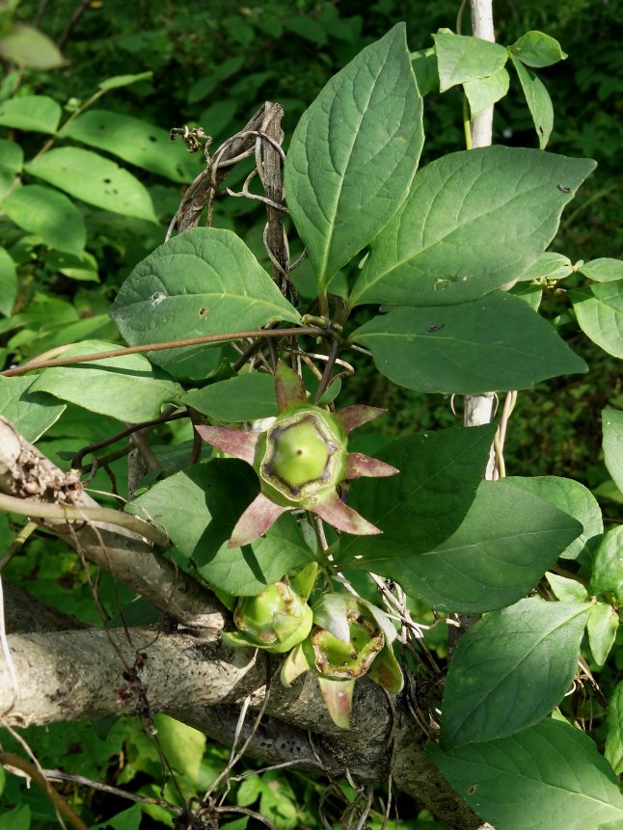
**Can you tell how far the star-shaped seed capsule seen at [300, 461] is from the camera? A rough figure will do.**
299 mm

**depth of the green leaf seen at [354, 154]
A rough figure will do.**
340 mm

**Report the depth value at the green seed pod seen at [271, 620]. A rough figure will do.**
321 mm

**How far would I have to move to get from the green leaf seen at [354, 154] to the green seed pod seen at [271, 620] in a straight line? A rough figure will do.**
127 mm

